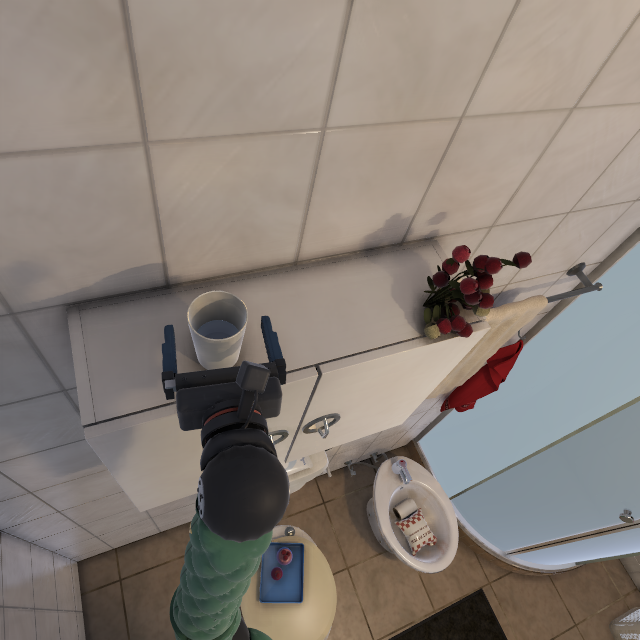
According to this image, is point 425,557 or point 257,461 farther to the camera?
point 425,557

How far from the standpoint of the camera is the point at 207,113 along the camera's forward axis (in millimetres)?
481

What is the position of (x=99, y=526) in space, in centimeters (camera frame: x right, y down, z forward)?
(-80.4, 75.3, 168.2)

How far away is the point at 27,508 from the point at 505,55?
1.494m

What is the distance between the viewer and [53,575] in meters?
1.689

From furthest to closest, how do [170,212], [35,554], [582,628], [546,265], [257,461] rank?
[582,628] → [35,554] → [546,265] → [170,212] → [257,461]

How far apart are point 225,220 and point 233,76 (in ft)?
0.653

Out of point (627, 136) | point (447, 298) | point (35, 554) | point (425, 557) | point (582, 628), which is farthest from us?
point (582, 628)

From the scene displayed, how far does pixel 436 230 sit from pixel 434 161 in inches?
7.06

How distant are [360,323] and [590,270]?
3.036 ft

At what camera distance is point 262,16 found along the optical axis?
1.382ft

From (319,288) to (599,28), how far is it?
501 mm

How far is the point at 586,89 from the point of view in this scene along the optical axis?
66.6cm

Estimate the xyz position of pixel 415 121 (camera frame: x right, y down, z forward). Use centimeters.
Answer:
(12.4, -25.7, 59.8)

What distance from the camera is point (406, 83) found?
1.776ft

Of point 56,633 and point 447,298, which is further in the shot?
point 56,633

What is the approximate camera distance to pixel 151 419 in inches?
23.13

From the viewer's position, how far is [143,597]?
2.013 m

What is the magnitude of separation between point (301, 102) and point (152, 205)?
21.3 centimetres

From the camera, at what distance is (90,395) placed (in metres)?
0.589

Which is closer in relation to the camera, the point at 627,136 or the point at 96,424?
the point at 96,424

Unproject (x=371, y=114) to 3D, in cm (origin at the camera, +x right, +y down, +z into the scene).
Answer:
(6.3, -25.0, 56.0)

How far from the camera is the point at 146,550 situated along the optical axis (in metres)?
2.109
